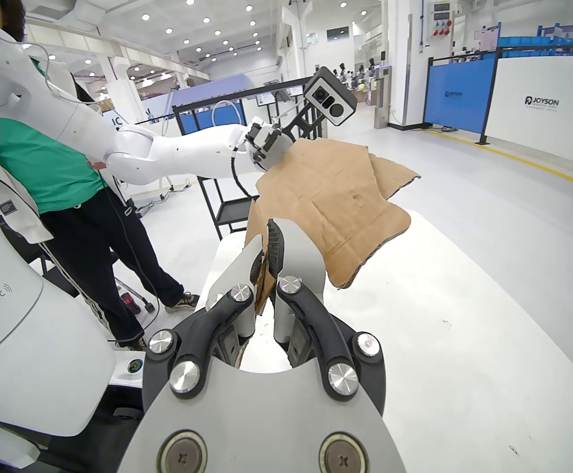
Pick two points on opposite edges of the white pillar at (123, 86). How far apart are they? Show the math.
True size: about 54.8 cm
Edges: (107, 92), (134, 83)
Size in pixels = sqrt((134 - 107)^2 + (92 - 83)^2) = 28 px
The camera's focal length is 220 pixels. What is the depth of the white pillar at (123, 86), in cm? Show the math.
Depth = focal length * true size / size in pixels = 220 * 54.8 / 28 = 430.6 cm
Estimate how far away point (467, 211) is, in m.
1.59
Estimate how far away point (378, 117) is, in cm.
407.8
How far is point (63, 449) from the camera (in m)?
0.36
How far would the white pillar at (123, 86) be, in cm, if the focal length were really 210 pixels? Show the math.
Depth = focal length * true size / size in pixels = 210 * 54.8 / 28 = 411.0 cm
